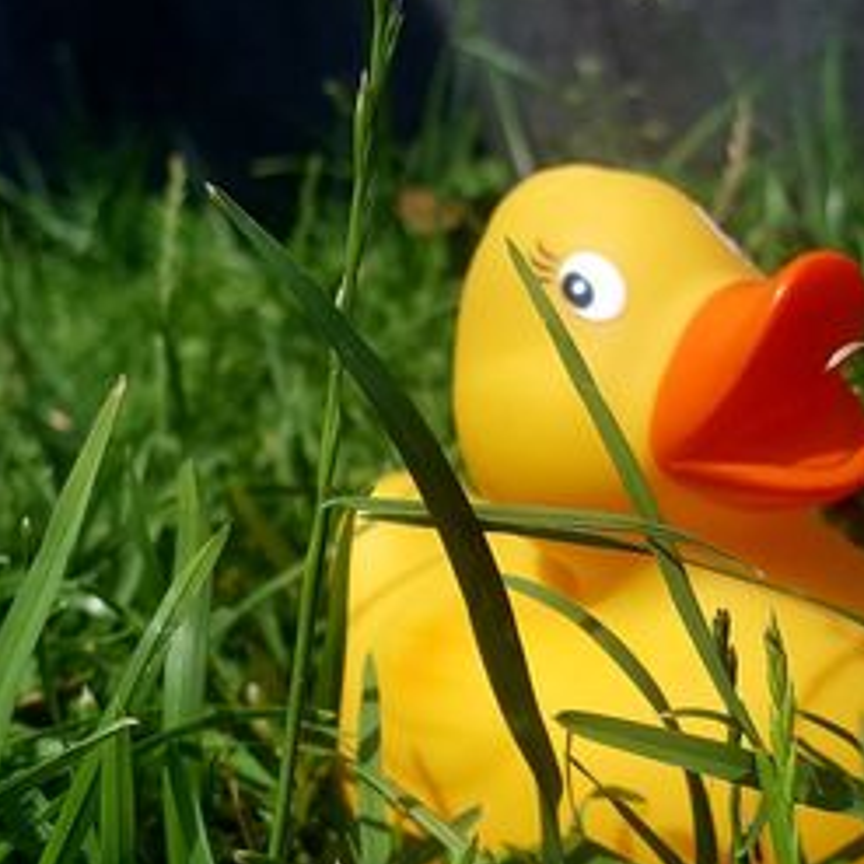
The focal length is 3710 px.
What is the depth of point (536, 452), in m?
0.454
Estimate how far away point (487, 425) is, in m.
0.461
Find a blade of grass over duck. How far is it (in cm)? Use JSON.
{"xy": [442, 512], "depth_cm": 37.5}
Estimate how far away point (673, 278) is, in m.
0.453
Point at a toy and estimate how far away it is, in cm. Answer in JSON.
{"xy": [708, 477], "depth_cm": 44.3}
